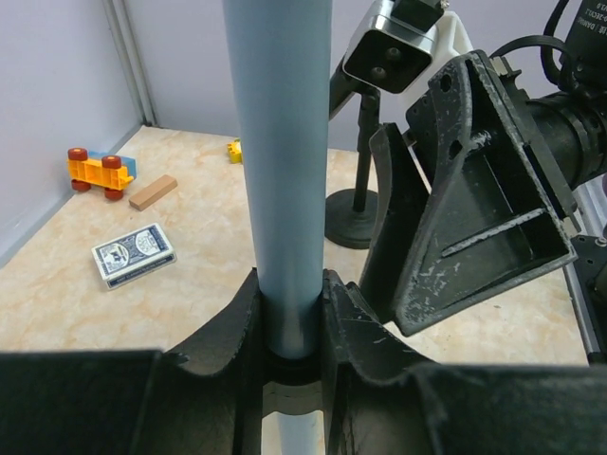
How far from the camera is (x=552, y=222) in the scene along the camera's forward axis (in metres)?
0.17

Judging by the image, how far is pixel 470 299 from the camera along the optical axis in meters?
0.17

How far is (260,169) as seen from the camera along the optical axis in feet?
0.27

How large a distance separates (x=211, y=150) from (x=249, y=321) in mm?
662

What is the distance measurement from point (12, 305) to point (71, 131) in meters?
0.30

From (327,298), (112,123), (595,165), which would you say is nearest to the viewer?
(327,298)

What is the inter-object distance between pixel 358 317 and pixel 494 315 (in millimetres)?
431

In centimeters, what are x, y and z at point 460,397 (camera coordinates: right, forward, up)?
(1.4, 3.7, -1.5)

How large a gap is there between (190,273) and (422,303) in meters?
0.40

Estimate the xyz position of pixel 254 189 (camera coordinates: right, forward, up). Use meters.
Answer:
(-0.011, 0.088, 0.008)

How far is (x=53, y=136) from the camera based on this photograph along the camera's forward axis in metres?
0.61

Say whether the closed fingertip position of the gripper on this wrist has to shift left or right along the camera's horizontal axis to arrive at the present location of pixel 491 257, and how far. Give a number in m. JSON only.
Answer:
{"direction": "right", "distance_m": 0.083}

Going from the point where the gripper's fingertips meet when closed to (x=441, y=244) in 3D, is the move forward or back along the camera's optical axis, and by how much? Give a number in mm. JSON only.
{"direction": "forward", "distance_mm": 24}

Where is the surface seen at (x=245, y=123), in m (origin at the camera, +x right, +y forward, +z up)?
(-0.011, 0.077, 0.020)

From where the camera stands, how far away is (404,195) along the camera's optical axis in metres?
0.23

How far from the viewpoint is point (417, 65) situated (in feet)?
0.76

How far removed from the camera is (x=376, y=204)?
0.58 metres

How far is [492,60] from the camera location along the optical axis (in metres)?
0.19

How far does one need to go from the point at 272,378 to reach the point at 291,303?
27 mm

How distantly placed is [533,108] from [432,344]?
29.7 cm

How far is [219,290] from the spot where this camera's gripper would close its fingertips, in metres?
0.37

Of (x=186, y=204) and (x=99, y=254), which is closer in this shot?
(x=99, y=254)

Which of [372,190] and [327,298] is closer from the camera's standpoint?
[327,298]

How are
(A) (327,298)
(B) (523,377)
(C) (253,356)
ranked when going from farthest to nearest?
(A) (327,298)
(C) (253,356)
(B) (523,377)

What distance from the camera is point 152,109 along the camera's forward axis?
82.4 cm

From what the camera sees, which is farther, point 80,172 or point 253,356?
point 80,172

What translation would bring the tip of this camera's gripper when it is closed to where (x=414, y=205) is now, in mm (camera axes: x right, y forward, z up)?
(64, 75, 31)
